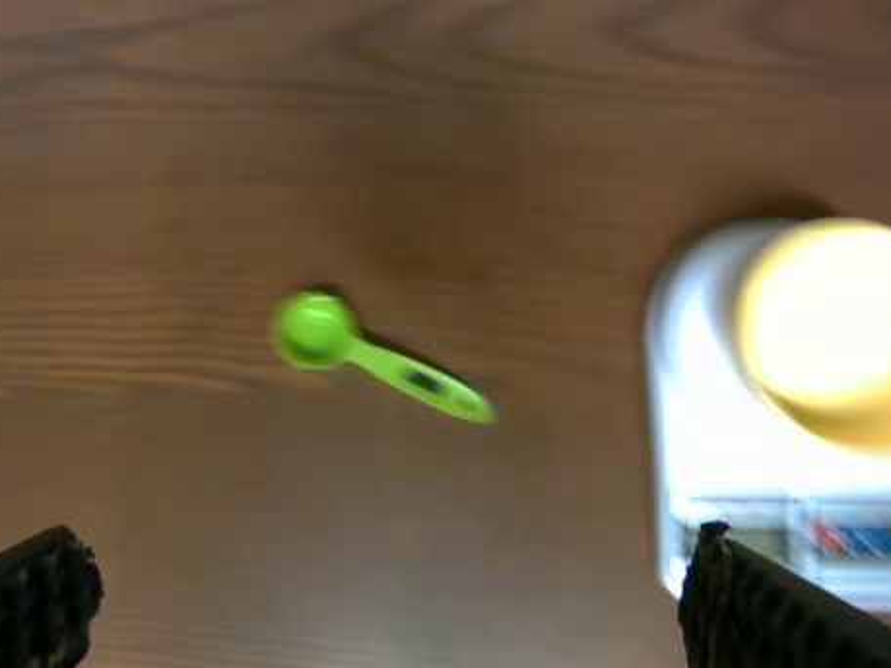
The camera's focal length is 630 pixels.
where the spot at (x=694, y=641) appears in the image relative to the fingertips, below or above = below
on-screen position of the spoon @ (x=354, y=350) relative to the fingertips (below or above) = above
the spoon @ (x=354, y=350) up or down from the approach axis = down
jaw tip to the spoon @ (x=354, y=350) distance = 30.9 centimeters
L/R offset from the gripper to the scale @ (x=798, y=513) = 23.2 centimeters right
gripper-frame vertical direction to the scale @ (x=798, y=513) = down
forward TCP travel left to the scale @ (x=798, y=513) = 21.1 centimeters
